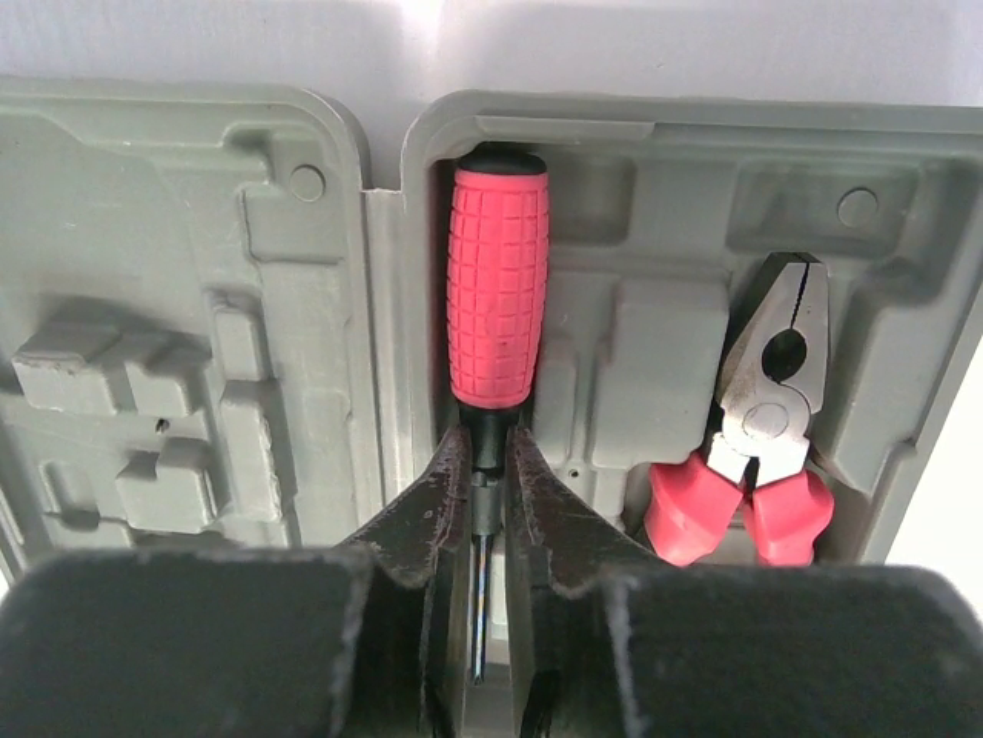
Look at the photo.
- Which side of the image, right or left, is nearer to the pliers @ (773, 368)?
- right
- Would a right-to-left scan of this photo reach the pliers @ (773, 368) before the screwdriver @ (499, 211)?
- yes
